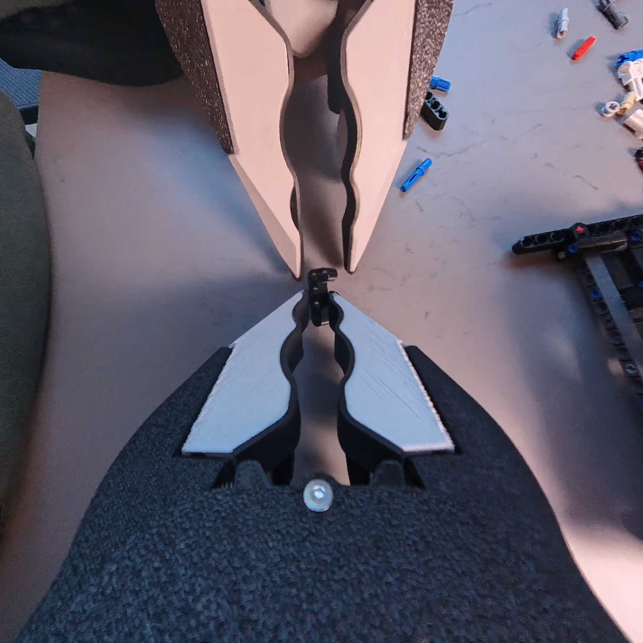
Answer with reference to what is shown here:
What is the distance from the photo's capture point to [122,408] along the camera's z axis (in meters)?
0.159

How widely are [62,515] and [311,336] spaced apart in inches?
6.81

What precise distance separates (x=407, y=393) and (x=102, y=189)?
0.752 feet

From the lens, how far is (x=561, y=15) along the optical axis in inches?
6.70

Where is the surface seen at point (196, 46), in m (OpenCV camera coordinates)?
(-0.040, -0.089, 0.087)

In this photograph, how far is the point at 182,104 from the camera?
187 millimetres

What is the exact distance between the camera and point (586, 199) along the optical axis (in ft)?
0.515

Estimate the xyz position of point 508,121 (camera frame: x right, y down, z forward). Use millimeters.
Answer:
(116, -125, 168)

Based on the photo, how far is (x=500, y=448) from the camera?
6.4 cm

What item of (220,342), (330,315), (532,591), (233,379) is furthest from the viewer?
(220,342)

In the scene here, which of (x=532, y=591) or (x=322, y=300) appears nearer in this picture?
(x=532, y=591)

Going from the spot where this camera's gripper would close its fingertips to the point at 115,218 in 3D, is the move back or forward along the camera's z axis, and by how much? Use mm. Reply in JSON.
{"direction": "forward", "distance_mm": 25}

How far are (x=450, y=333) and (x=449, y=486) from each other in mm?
109

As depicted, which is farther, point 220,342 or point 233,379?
point 220,342

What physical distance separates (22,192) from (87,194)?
32mm

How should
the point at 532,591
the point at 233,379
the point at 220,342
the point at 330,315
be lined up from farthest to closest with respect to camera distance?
the point at 220,342 > the point at 330,315 > the point at 233,379 > the point at 532,591

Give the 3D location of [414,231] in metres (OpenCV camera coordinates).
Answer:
(0.056, -0.054, 0.162)

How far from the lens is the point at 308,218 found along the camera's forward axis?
0.169 metres

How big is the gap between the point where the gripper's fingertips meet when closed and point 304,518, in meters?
0.115

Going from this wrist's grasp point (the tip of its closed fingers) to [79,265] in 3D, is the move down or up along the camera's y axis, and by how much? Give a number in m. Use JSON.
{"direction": "up", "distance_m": 0.022}

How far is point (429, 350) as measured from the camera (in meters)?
0.152

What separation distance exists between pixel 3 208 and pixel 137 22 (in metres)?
0.145

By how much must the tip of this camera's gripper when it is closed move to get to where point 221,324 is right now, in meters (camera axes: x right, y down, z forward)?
(-0.060, 0.016, 0.010)

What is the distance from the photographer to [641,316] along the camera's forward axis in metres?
0.133

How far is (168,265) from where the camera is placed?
0.560 feet

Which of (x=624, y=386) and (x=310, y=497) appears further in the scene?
(x=624, y=386)

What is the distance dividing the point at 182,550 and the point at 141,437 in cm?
3.1
